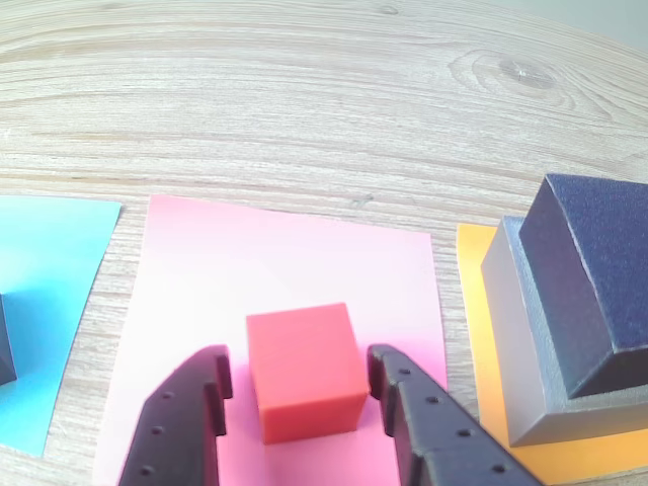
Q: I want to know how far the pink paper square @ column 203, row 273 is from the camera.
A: 175 millimetres
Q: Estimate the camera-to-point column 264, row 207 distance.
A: 197 millimetres
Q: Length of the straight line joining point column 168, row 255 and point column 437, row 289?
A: 139 millimetres
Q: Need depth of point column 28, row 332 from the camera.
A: 154 millimetres
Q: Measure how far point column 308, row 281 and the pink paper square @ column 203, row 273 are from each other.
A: 52 millimetres
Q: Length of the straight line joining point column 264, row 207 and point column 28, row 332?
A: 122 millimetres
